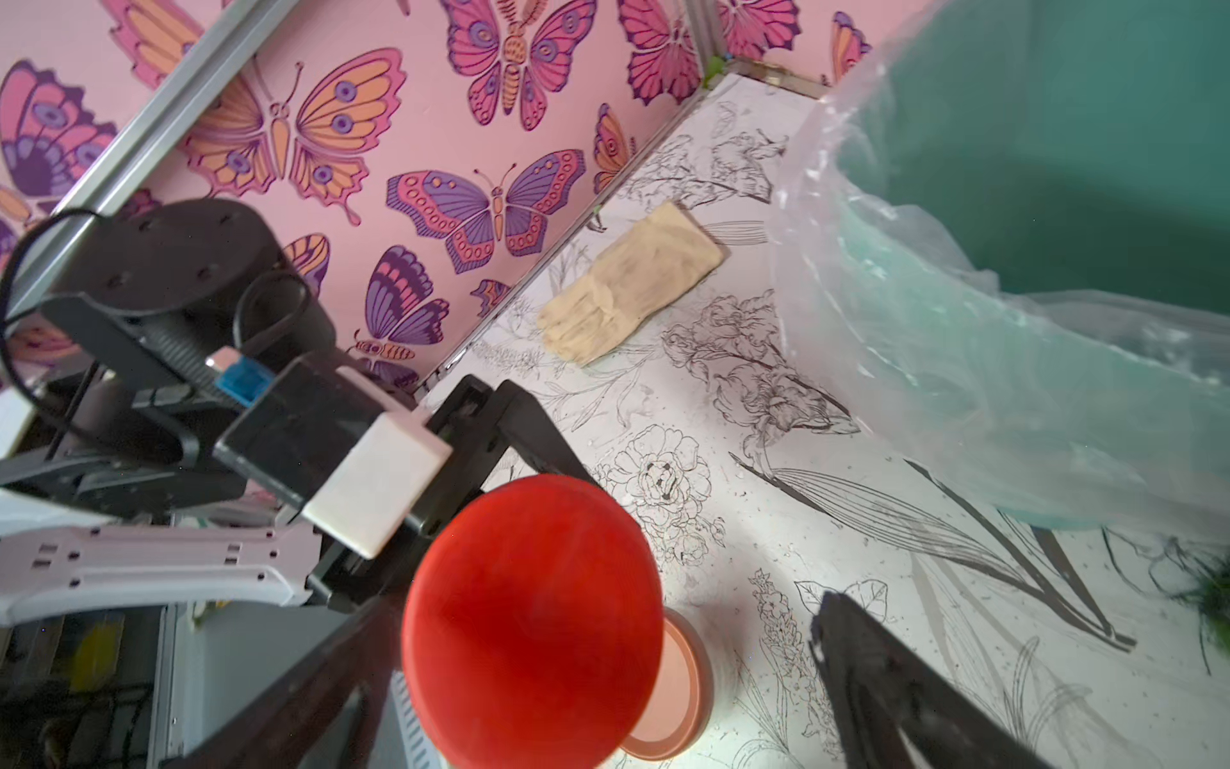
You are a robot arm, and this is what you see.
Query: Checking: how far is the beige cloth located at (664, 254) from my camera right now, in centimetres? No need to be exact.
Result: 56 centimetres
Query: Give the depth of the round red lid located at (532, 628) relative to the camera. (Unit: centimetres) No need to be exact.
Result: 10 centimetres
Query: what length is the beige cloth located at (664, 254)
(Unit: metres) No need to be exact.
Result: 0.24 metres
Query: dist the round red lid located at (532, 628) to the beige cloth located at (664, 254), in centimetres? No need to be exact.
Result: 51 centimetres
